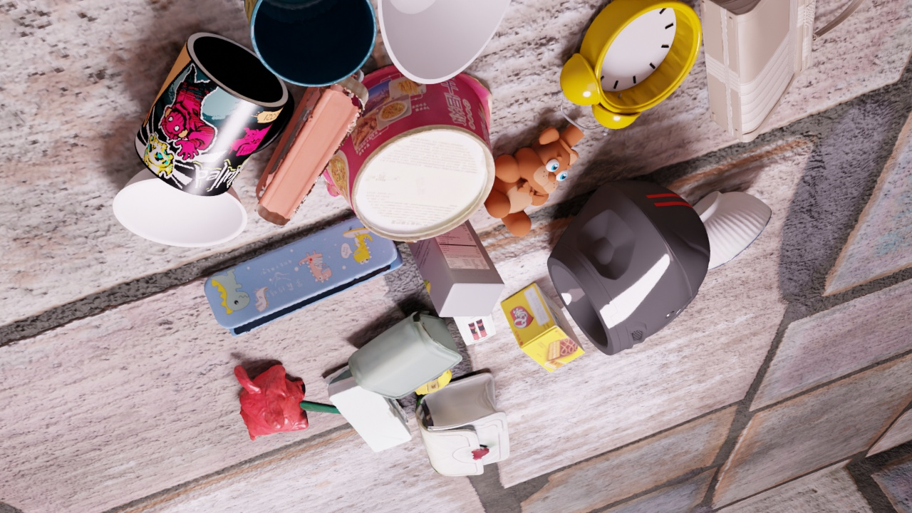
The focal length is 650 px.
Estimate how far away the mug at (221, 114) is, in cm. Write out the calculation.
Endpoints: (251, 51), (175, 188)
Real size ≈ 12.8 cm
Size in pixels = sqrt((251 - 175)^2 + (188 - 51)^2) = 157 px
Depth = focal length * real size / size in pixels = 650 * 12.8 / 157 = 53.0 cm
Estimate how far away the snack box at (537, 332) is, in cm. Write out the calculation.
Endpoints: (518, 291), (562, 366)
Real size ≈ 12.3 cm
Size in pixels = sqrt((562 - 518)^2 + (366 - 291)^2) = 87 px
Depth = focal length * real size / size in pixels = 650 * 12.3 / 87 = 91.9 cm
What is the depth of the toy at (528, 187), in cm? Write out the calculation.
Endpoints: (578, 128), (507, 228)
Real size ≈ 13.2 cm
Size in pixels = sqrt((578 - 507)^2 + (228 - 128)^2) = 123 px
Depth = focal length * real size / size in pixels = 650 * 13.2 / 123 = 69.8 cm
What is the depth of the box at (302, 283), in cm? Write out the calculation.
Endpoints: (213, 315), (391, 240)
Real size ≈ 21.5 cm
Size in pixels = sqrt((391 - 213)^2 + (315 - 240)^2) = 193 px
Depth = focal length * real size / size in pixels = 650 * 21.5 / 193 = 72.4 cm
